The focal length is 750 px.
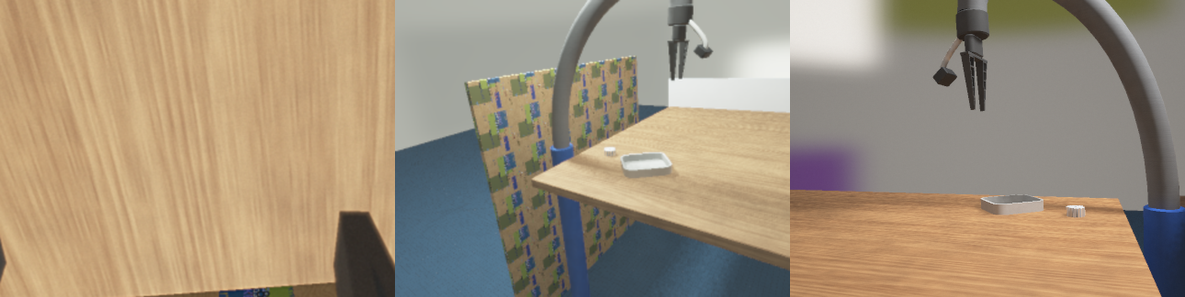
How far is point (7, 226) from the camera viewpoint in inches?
18.40

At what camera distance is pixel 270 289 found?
787 millimetres

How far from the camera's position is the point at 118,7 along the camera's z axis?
36.8 centimetres

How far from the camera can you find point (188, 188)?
44.4 centimetres

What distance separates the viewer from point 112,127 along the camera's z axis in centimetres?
41.6
